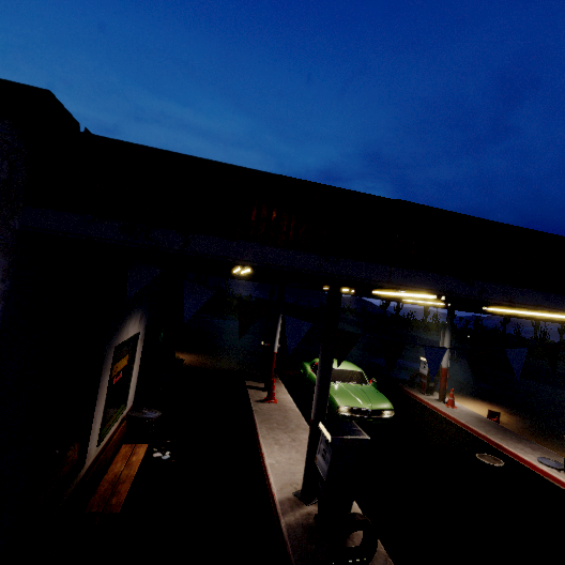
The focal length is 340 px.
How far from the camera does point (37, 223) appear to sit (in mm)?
2638

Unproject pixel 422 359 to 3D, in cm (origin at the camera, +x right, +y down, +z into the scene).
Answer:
(624, 338, 1505)

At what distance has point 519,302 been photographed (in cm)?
341

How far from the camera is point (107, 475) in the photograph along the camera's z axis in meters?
5.90

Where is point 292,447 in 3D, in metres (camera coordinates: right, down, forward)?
(0.27, 3.87, 8.28)

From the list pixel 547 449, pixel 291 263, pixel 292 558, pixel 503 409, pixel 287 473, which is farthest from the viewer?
pixel 503 409

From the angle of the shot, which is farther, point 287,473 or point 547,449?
point 547,449

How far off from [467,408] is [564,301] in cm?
1189

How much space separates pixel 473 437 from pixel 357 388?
403cm

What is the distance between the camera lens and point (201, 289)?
320cm

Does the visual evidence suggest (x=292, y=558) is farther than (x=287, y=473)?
No

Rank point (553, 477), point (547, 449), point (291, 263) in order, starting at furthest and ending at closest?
point (547, 449) → point (553, 477) → point (291, 263)

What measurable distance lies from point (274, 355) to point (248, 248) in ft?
32.9

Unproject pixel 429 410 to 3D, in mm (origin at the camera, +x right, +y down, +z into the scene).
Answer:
(5757, 4951, 13276)

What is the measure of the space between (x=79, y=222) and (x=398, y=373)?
63.9 ft

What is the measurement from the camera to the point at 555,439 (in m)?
11.5

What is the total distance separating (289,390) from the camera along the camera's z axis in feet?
44.8

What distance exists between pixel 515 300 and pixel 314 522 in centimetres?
474

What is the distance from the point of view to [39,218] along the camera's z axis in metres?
2.64

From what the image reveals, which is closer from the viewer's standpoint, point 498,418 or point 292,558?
point 292,558

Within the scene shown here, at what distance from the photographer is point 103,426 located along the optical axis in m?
6.19

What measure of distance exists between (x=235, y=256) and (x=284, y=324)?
41.1m

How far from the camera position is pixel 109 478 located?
582 centimetres
